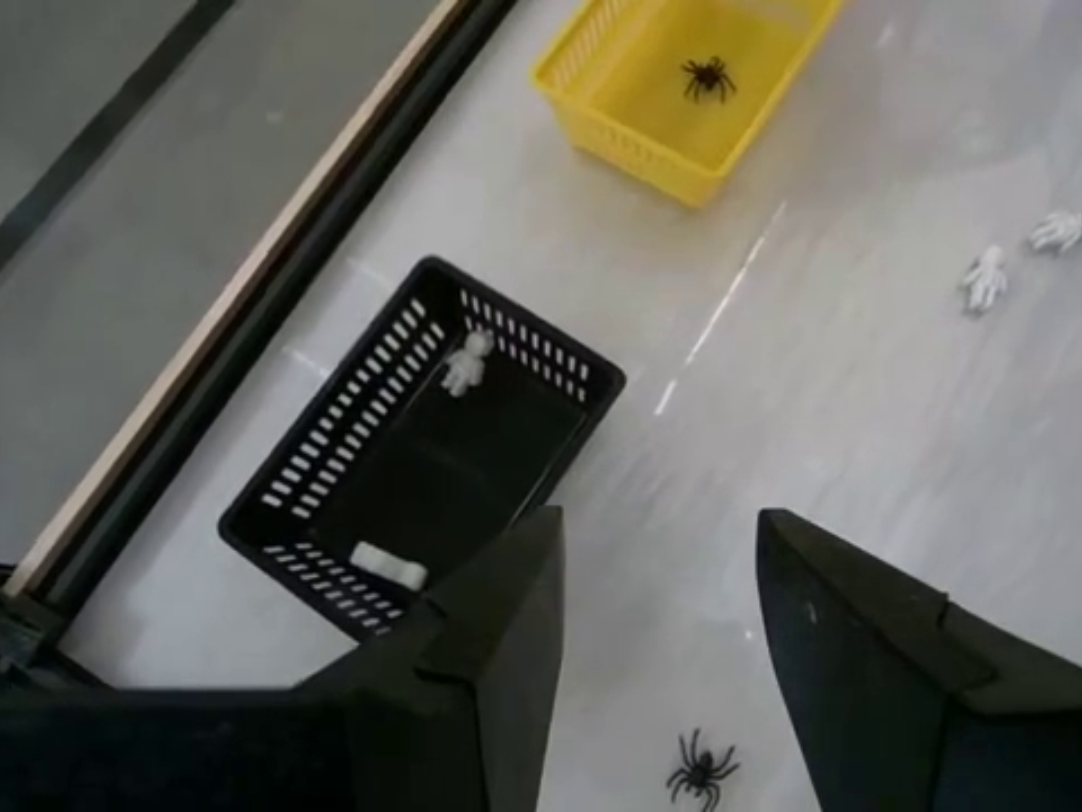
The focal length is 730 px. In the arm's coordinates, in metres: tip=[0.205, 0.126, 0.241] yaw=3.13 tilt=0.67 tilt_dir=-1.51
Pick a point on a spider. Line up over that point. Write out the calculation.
Spider: pixel (697, 777)
Going straight down, the gripper lands at: (652, 617)
Offset right in the image ≈ 0.018 m
Offset up in the image ≈ -0.070 m
Image right, in the arm's axes = (cos(yaw), sin(yaw)) = (cos(3.13), sin(3.13)) = (-1.000, 0.012)
Image up, in the arm's axes = (-sin(yaw), cos(yaw)) = (-0.012, -1.000)
Move = offset right × image right + offset up × image up = 0.018 × (-1.000, 0.012) + (-0.070) × (-0.012, -1.000) = (-0.017, 0.070) m
Goal = tip + move = (0.205, 0.126) + (-0.017, 0.070) = (0.188, 0.196) m
Length of the move = √((-0.017)² + 0.070²) = 0.072 m
Lined up already (within 0.02 m)? 0.072 ≥ 0.02, so no
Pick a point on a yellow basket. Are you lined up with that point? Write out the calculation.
Yellow basket: pixel (607, 77)
Going straight down, the gripper lands at: (652, 617)
Offset right in the image ≈ -0.018 m
Offset up in the image ≈ 0.296 m
Image right, in the arm's axes = (cos(yaw), sin(yaw)) = (cos(3.13), sin(3.13)) = (-1.000, 0.012)
Image up, in the arm's axes = (-sin(yaw), cos(yaw)) = (-0.012, -1.000)
Move = offset right × image right + offset up × image up = -0.018 × (-1.000, 0.012) + 0.296 × (-0.012, -1.000) = (0.014, -0.296) m
Goal = tip + move = (0.205, 0.126) + (0.014, -0.296) = (0.219, -0.170) m
Length of the move = √(0.014² + (-0.296)²) = 0.296 m
Lined up (within 0.02 m)? 0.296 ≥ 0.02, so no
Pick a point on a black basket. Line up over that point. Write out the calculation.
Black basket: pixel (406, 470)
Going straight down, the gripper lands at: (652, 617)
Offset right in the image ≈ -0.121 m
Offset up in the image ≈ 0.072 m
Image right, in the arm's axes = (cos(yaw), sin(yaw)) = (cos(3.13), sin(3.13)) = (-1.000, 0.012)
Image up, in the arm's axes = (-sin(yaw), cos(yaw)) = (-0.012, -1.000)
Move = offset right × image right + offset up × image up = -0.121 × (-1.000, 0.012) + 0.072 × (-0.012, -1.000) = (0.120, -0.073) m
Goal = tip + move = (0.205, 0.126) + (0.120, -0.073) = (0.325, 0.053) m
Length of the move = √(0.120² + (-0.073)²) = 0.140 m
Lined up already (within 0.02 m)? 0.140 ≥ 0.02, so no
